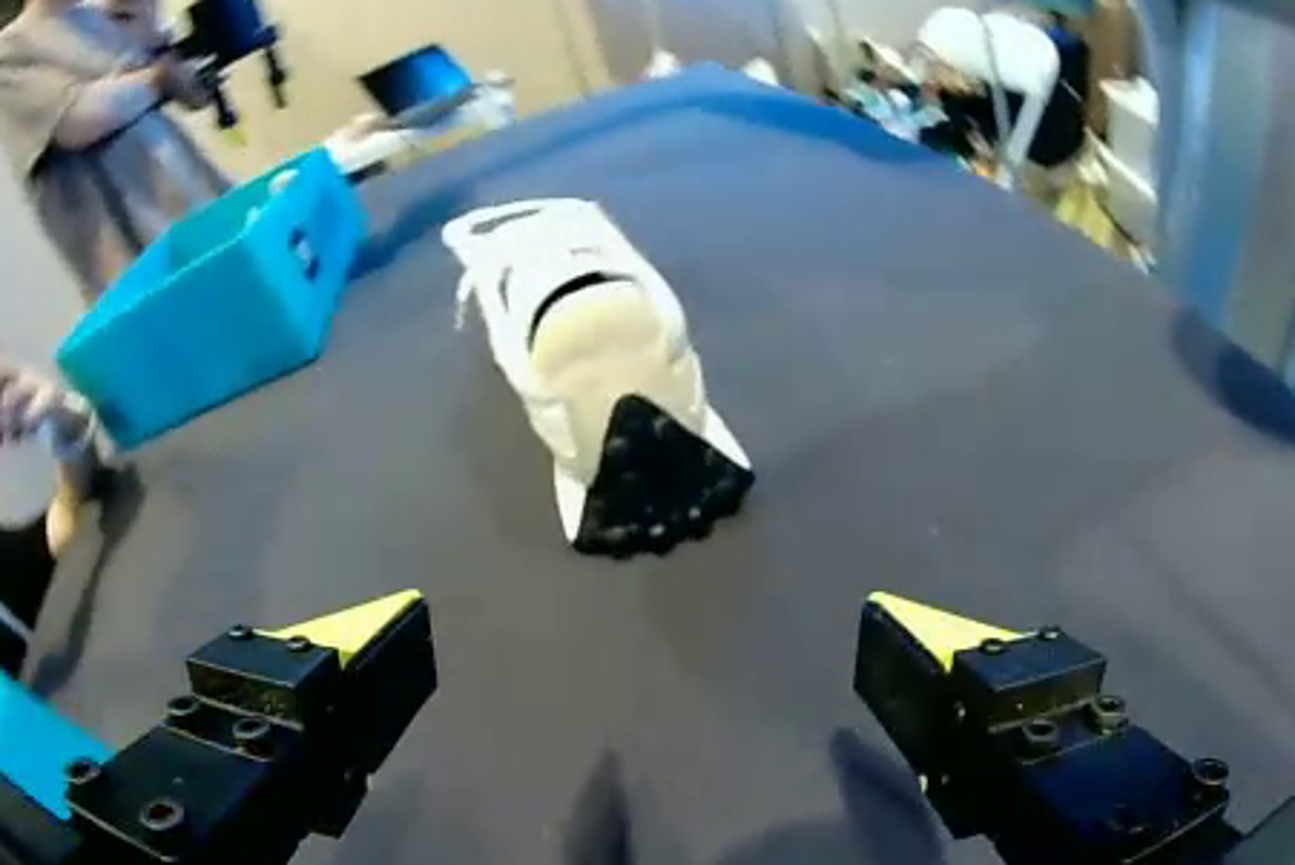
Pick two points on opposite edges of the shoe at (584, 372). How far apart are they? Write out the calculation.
Actual size ≈ 7.4 cm
Opposite edges: (521, 403), (686, 324)
Apparent size = √((686 - 521)² + (403 - 324)²) = 183 px
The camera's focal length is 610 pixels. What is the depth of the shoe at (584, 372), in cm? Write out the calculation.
Depth = focal length · actual size / apparent size = 610 · 7.4 / 183 = 24.7 cm
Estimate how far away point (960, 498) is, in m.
0.251
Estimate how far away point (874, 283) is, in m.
0.396
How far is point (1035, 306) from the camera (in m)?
0.338
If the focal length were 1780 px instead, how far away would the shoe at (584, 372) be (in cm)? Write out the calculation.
Depth = focal length · actual size / apparent size = 1780 · 7.4 / 183 = 72.0 cm
